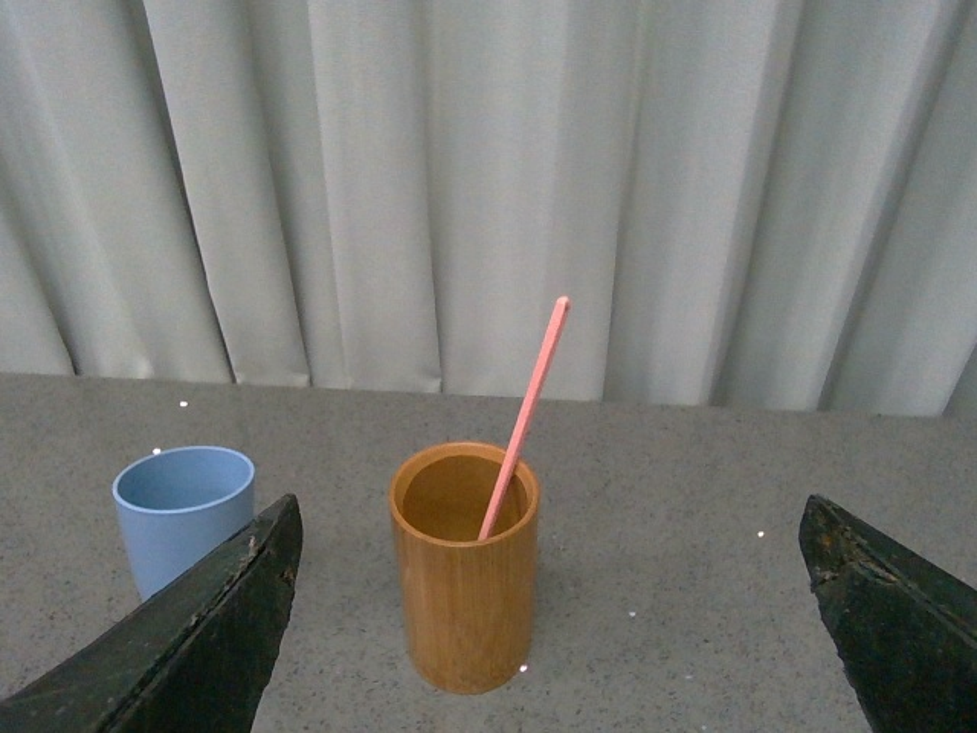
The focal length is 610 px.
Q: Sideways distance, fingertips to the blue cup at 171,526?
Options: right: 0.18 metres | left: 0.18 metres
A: left: 0.18 metres
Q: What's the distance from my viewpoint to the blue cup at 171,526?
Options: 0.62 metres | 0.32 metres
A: 0.32 metres
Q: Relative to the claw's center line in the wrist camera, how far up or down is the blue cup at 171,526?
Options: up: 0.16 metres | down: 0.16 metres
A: down: 0.16 metres
